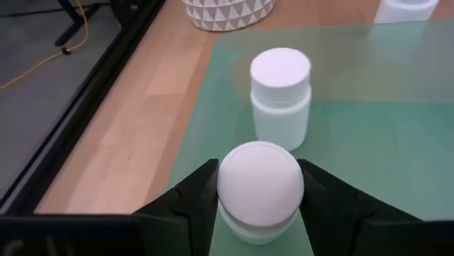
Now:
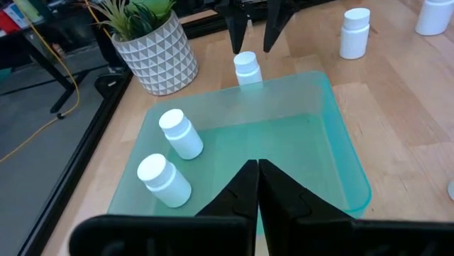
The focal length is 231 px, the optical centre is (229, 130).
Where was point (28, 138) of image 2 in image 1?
[30, 69]
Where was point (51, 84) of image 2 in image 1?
[58, 14]
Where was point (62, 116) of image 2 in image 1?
[68, 51]
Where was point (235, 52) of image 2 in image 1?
out of view
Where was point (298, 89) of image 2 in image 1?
out of view
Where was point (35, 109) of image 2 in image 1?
[39, 39]
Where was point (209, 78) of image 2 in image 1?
[296, 16]
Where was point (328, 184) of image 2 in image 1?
out of view
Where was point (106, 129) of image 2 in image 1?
[122, 70]
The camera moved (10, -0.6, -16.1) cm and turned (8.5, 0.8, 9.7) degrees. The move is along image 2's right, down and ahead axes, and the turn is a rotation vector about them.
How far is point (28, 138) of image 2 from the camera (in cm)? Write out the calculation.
Match in image 1: (30, 69)
Lens distortion: small
With the camera's turn undone = (30, 69) rotated by (-8.5, -0.8, -9.7) degrees = (23, 138)
Disparity in x = 23 − 28 = -5 px, too small to triangulate
Estimated depth ≈ 213.9 cm
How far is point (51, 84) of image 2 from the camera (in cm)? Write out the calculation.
Match in image 1: (58, 14)
Lens distortion: small
With the camera's turn undone = (58, 14) rotated by (-8.5, -0.8, -9.7) degrees = (48, 82)
Disparity in x = 48 − 51 = -3 px, too small to triangulate
Estimated depth ≈ 282.1 cm
